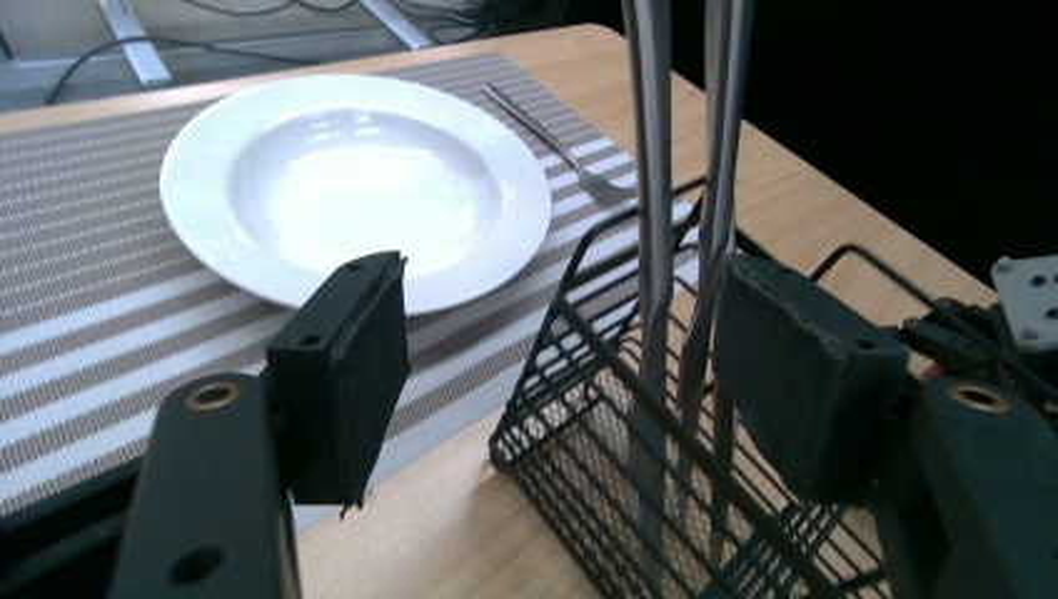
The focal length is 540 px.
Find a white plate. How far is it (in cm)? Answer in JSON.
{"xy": [328, 168], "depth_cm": 34.5}
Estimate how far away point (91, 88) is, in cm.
132.3
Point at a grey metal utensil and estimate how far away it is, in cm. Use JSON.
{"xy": [607, 193], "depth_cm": 40.8}
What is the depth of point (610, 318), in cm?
32.7
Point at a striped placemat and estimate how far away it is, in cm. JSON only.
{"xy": [126, 323], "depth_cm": 25.5}
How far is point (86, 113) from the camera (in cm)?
34.1
